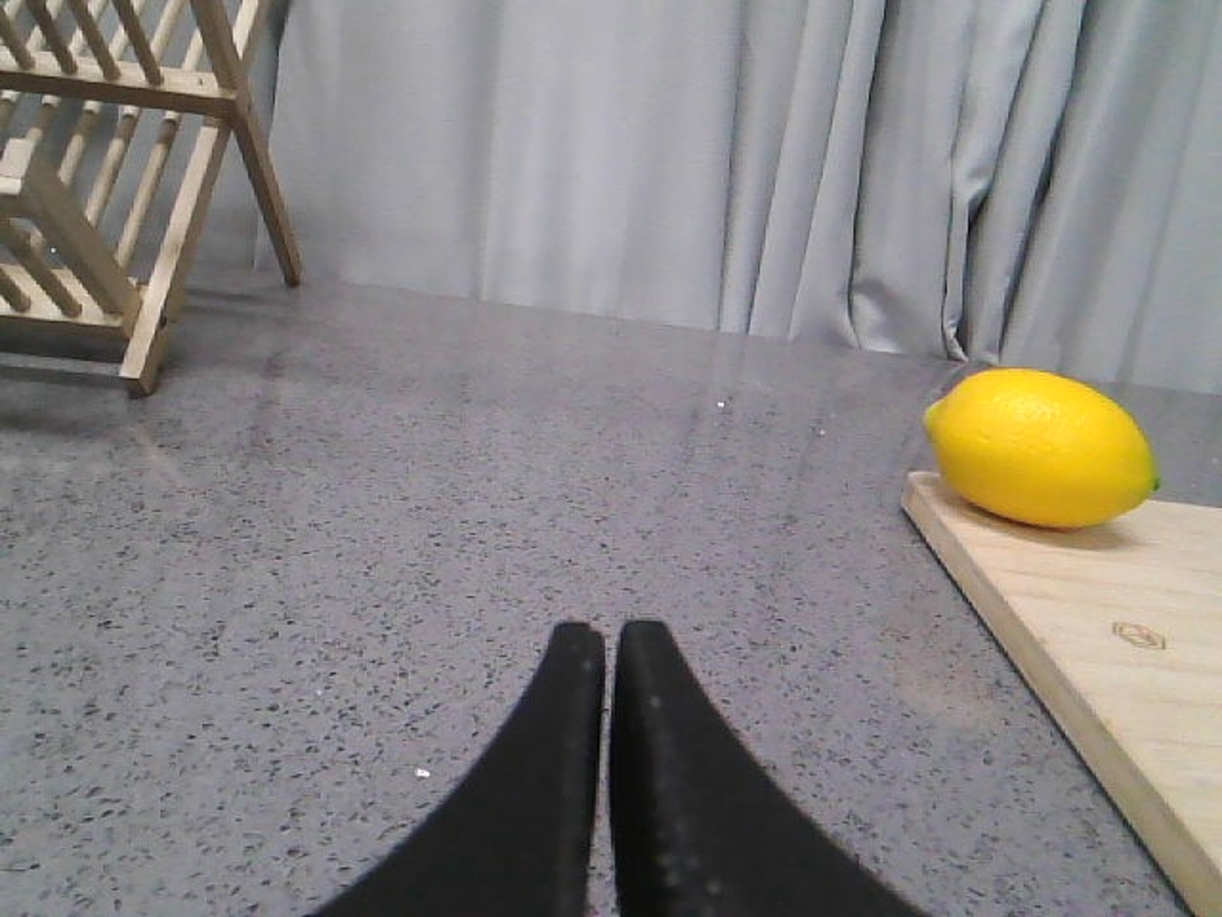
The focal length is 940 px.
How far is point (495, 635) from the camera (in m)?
0.301
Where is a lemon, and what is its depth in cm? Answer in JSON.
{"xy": [1045, 447], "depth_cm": 37.4}
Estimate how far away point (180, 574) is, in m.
0.312
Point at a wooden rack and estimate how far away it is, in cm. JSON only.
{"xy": [105, 161], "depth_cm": 52.2}
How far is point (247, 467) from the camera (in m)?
0.400
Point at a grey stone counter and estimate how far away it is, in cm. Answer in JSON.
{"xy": [480, 516], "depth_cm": 38.3}
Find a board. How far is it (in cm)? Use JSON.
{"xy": [1089, 631], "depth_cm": 31.9}
